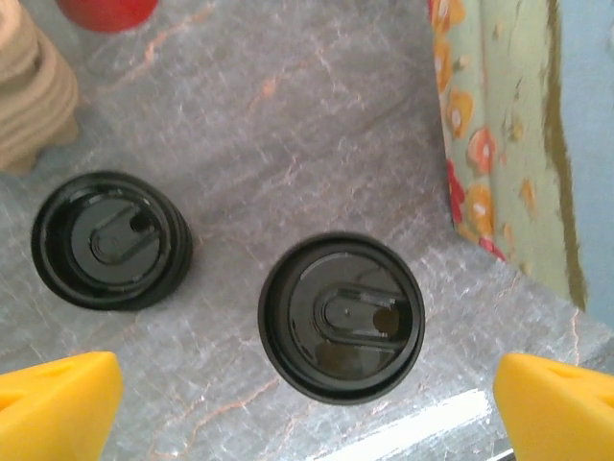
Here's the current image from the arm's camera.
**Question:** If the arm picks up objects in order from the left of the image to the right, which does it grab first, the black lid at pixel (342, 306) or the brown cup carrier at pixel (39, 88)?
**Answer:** the brown cup carrier

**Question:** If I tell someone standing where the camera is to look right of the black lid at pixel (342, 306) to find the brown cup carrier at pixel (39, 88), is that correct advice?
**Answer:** no

